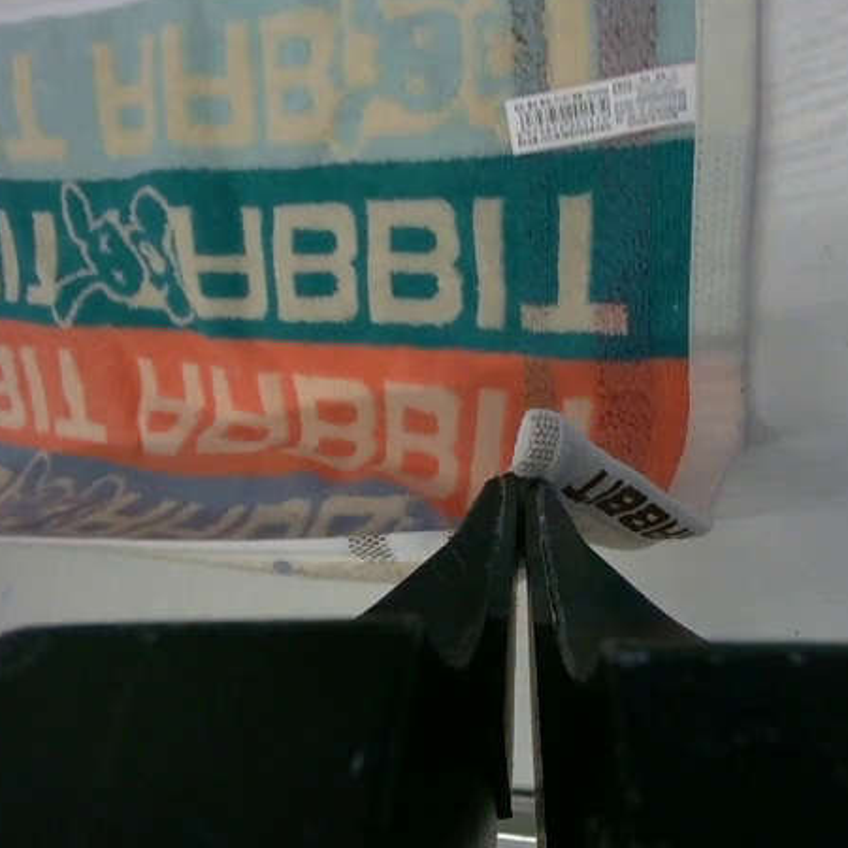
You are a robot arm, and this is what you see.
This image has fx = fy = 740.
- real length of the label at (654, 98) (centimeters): 5
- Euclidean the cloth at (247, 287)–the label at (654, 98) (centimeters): 15
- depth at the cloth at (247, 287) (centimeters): 26
